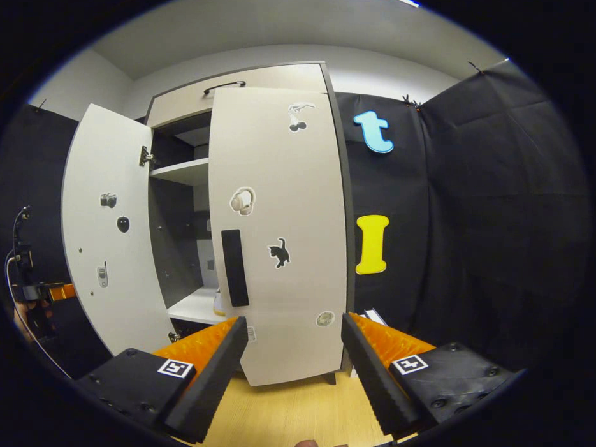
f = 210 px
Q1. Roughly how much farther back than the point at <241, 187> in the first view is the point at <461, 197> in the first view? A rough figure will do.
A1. 37 cm

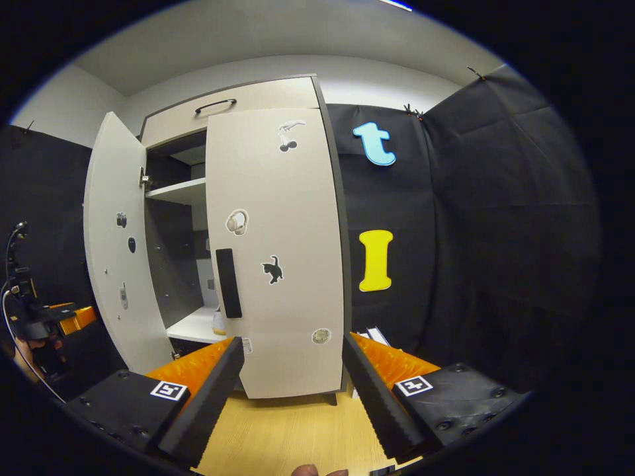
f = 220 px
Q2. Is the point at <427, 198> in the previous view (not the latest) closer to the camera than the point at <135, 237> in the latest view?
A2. no

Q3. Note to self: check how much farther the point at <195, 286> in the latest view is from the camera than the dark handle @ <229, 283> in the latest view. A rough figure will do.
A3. 28 cm

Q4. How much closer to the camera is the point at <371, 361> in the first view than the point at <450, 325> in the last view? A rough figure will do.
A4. 81 cm

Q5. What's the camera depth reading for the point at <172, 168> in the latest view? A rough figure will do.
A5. 55 cm

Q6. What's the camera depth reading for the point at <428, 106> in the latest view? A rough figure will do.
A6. 104 cm

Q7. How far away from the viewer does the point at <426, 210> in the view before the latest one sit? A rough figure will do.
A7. 99 cm

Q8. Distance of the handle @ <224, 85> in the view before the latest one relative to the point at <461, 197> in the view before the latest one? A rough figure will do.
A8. 106 cm

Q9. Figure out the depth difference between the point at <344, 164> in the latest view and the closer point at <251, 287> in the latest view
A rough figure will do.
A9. 57 cm

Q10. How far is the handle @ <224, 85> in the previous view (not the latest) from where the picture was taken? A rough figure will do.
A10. 39 cm

